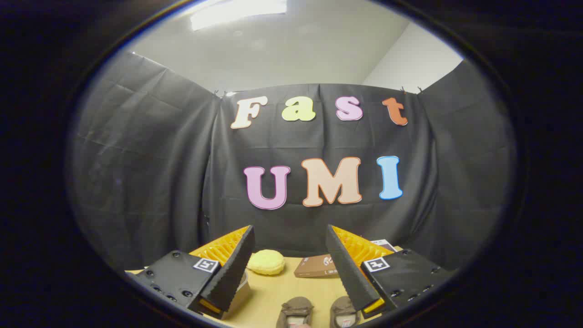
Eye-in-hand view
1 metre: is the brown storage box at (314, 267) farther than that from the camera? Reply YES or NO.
NO
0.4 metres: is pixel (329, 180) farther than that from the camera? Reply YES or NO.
YES
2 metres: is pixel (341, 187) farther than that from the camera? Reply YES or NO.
NO
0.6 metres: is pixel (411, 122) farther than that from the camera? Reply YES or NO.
YES
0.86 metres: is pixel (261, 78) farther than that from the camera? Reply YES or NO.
YES
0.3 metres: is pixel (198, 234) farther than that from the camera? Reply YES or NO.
YES
